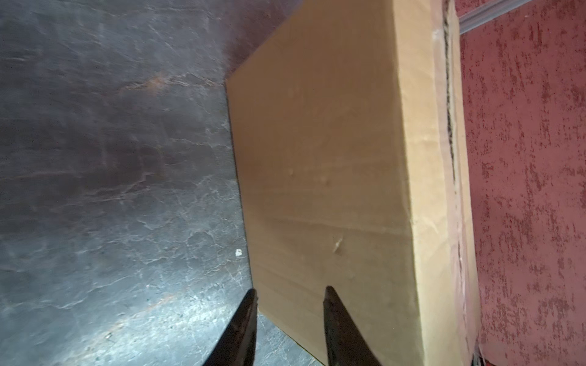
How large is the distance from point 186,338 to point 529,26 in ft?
3.029

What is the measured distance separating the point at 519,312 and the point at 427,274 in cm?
74.1

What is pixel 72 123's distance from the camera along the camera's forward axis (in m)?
0.141

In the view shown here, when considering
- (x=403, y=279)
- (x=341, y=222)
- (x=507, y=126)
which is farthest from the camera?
(x=507, y=126)

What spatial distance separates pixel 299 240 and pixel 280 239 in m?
0.024

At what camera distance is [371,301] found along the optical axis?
0.361 ft

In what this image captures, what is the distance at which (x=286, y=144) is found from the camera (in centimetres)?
14.8

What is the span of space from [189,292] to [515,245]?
2.526 feet

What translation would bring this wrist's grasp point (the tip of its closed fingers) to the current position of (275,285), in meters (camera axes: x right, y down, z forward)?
(-0.013, 0.037, 0.092)

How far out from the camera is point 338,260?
0.124 m

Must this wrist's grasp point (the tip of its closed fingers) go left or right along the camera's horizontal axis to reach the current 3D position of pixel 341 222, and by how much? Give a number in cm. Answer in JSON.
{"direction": "right", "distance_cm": 3.0}

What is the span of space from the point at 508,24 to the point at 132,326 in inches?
37.29

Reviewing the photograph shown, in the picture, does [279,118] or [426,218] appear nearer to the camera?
[426,218]

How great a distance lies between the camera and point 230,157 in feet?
0.695

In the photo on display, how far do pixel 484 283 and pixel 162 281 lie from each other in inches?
31.57

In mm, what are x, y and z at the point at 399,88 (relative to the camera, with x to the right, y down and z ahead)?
(42, -34, 80)

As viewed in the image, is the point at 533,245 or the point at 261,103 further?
the point at 533,245

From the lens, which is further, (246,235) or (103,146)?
(246,235)

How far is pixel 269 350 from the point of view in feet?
0.755

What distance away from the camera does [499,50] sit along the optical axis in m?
0.566

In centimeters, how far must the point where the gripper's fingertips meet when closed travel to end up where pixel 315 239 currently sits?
4.9

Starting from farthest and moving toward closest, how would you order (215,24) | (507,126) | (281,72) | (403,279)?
(507,126), (215,24), (281,72), (403,279)

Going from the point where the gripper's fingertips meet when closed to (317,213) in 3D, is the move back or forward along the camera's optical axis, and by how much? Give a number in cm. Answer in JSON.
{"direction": "forward", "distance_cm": 3.9}

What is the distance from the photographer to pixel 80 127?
0.143 meters

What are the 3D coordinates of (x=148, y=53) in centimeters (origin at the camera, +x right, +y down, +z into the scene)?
(-11.8, -10.0, 17.1)

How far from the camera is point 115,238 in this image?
153 mm

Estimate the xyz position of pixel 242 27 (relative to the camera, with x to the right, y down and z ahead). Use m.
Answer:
(-0.053, -0.159, 0.228)
